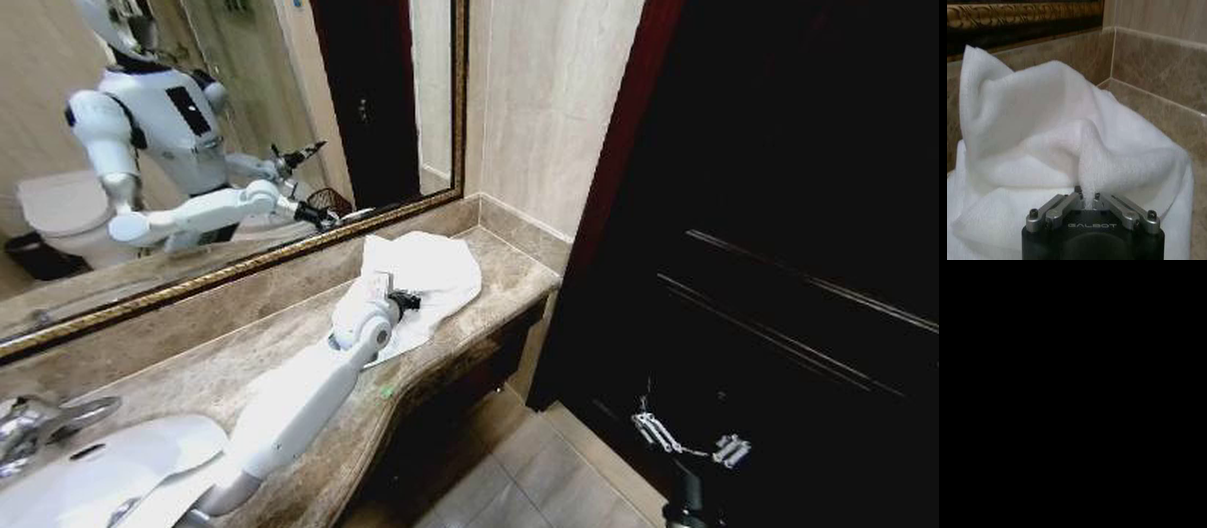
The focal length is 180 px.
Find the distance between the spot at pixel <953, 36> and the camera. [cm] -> about 21.5 centimeters
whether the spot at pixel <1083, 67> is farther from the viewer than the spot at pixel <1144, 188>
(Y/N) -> Y
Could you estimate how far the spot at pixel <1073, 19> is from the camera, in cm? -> about 36.0 centimeters
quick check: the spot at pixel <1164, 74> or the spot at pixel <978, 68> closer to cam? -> the spot at pixel <978, 68>
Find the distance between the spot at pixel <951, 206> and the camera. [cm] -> about 17.9 centimeters
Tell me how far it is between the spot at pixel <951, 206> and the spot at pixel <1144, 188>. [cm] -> about 20.0 centimeters
